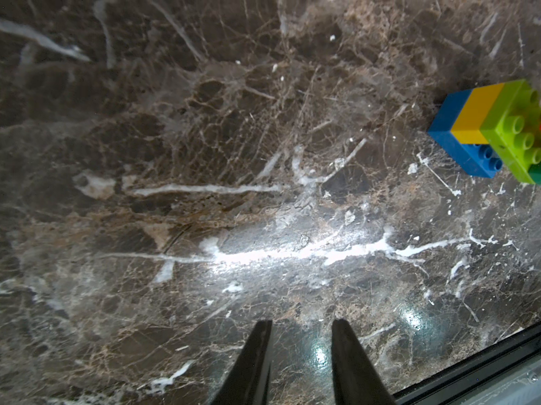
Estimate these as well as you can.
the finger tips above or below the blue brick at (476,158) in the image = below
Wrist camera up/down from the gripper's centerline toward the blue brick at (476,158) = up
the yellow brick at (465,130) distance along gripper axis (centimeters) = 9.0
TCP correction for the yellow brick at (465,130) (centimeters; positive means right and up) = [+10.7, +6.1]
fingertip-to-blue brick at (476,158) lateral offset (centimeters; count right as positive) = +13.2
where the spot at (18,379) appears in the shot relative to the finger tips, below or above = below
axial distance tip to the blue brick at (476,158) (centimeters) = 10.3
